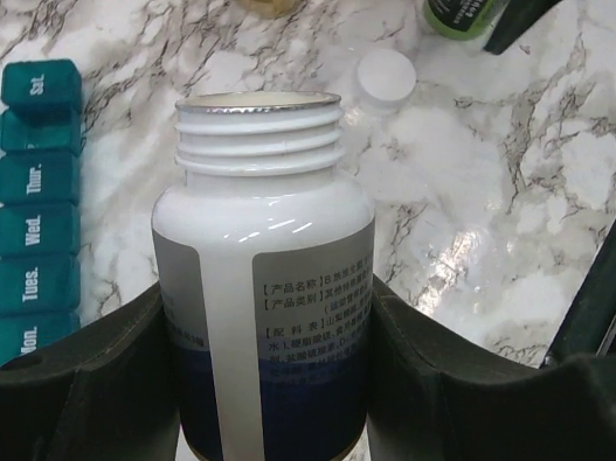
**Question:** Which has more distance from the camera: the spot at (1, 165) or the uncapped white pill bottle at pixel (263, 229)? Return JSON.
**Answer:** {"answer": "spot at (1, 165)"}

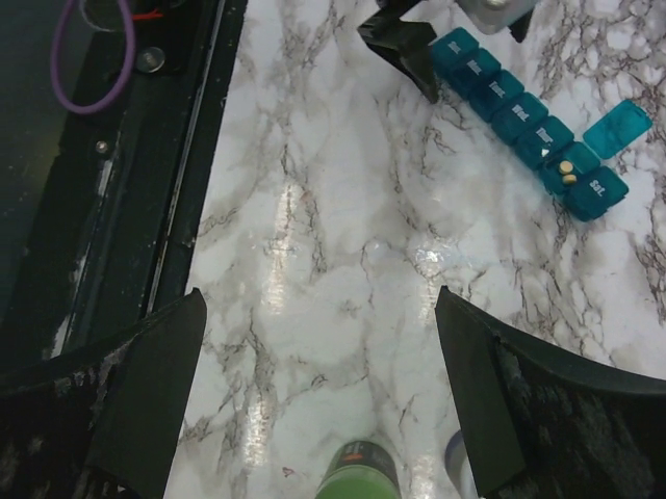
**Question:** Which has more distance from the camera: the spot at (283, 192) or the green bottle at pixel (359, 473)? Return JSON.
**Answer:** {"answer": "spot at (283, 192)"}

